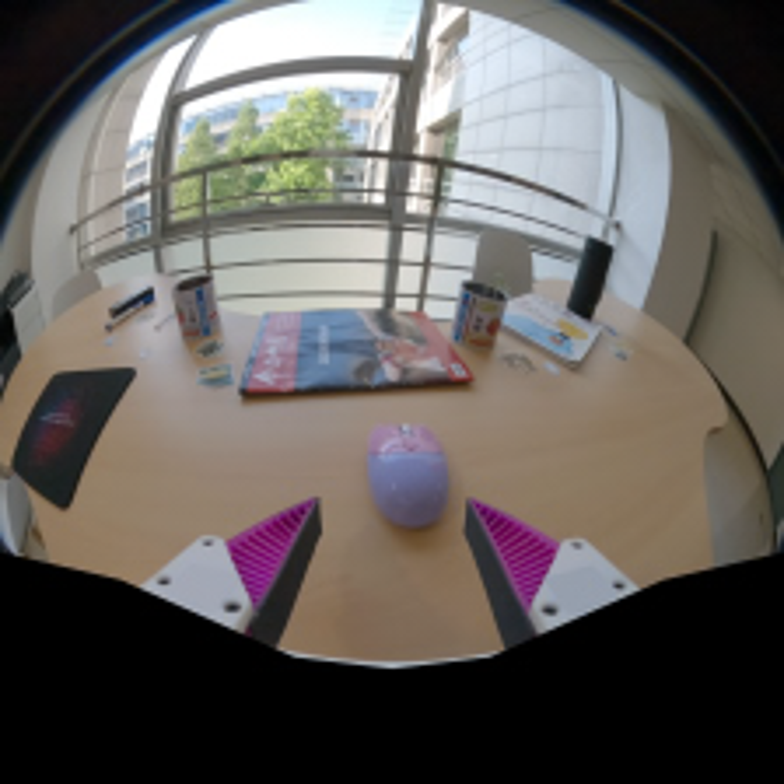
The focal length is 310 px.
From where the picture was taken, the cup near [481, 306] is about 16.0 inches away.
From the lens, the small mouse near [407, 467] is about 8.9 inches away.
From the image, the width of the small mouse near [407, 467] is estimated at 2.2 inches.
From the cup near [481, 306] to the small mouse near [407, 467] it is 10.8 inches.
